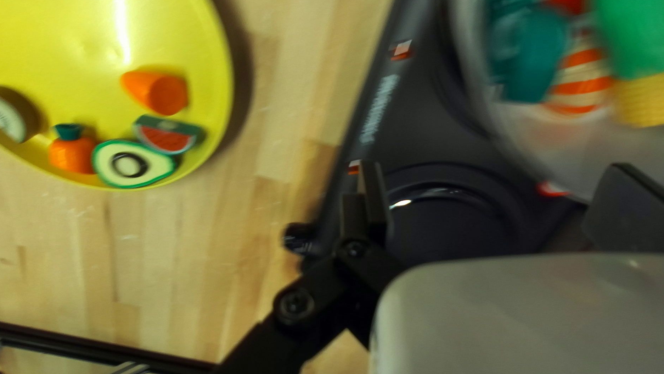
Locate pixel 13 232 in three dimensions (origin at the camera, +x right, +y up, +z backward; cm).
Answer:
(-35.8, -5.1, -42.0)

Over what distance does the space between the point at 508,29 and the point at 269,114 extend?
0.207 metres

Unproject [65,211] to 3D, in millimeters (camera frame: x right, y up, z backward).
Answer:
(-286, -26, -402)

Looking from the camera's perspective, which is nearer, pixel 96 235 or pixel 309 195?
pixel 309 195

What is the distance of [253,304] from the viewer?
472 millimetres

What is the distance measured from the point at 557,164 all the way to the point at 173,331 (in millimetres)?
498

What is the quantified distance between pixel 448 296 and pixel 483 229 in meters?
0.259

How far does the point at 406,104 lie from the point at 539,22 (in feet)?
0.329

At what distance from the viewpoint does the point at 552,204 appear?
12.05 inches

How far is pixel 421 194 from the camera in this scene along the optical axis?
0.974ft

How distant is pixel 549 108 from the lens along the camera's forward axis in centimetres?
21.5

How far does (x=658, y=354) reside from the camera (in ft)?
0.197

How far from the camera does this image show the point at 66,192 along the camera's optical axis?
38.9cm

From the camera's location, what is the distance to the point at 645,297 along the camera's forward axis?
6.9cm

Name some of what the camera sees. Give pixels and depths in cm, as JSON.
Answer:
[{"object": "plate", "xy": [64, 38], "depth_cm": 30.5}, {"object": "pot", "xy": [559, 151], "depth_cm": 20.9}]

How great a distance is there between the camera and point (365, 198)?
0.123 metres

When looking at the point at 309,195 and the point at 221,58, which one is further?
the point at 309,195

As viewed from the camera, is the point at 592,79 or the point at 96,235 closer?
the point at 592,79
